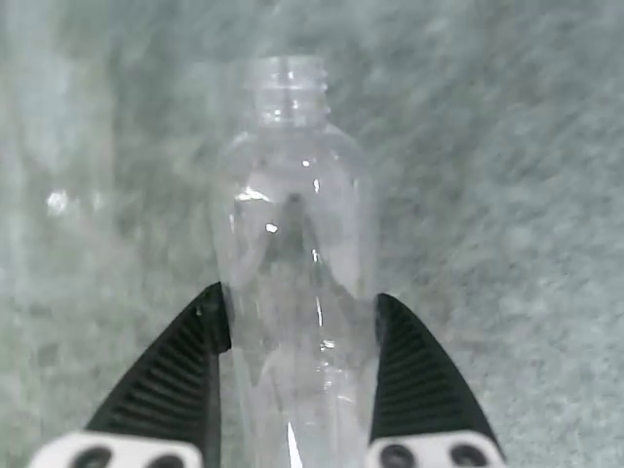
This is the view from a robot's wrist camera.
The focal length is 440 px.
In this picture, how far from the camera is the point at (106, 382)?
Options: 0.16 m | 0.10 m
0.16 m
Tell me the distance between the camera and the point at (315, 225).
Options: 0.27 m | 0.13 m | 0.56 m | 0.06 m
0.13 m
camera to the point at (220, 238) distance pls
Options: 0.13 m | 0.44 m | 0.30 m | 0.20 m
0.13 m
